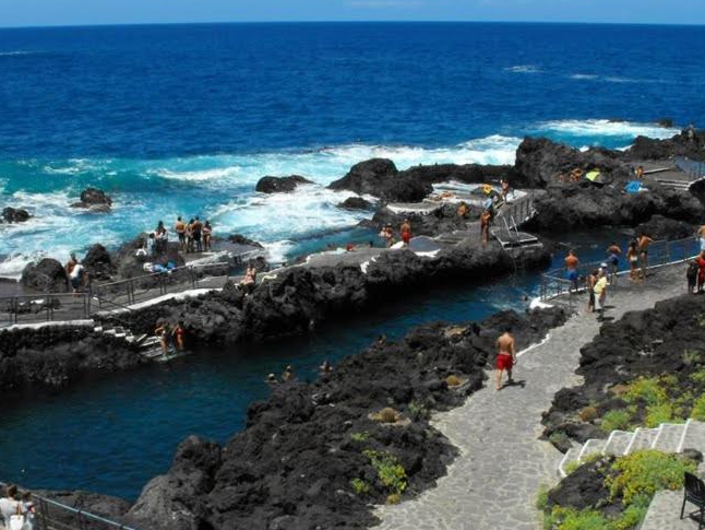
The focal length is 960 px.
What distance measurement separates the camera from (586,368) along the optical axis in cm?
2757

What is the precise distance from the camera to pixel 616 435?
2202 centimetres

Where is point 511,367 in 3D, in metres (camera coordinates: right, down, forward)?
(4.44, 2.86, 27.07)

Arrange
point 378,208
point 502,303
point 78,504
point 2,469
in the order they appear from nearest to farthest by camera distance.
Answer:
point 78,504 → point 2,469 → point 502,303 → point 378,208

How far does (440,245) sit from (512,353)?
1694cm

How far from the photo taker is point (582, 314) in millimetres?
33083

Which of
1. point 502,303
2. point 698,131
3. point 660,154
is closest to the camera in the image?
point 502,303

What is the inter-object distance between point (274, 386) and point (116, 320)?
21.9ft

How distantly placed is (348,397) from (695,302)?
1166cm

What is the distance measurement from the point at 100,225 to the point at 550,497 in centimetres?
3725

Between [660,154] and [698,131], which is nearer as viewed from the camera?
[660,154]

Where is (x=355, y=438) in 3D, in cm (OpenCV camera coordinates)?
(7, 415, 2326)

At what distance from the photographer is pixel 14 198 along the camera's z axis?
58936mm

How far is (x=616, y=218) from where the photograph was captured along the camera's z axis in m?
50.9

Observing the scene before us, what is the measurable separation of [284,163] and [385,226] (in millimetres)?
26912

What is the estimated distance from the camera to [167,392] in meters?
31.4

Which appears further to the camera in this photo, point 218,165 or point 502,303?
point 218,165

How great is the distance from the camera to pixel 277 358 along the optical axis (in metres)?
34.1

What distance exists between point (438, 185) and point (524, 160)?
5.90m

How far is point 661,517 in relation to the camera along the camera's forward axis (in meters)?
16.9

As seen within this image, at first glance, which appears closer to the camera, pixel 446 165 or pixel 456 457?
pixel 456 457

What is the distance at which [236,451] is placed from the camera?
81.2 feet

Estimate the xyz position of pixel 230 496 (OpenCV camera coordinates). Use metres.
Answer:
(-2.73, 5.18, 21.78)
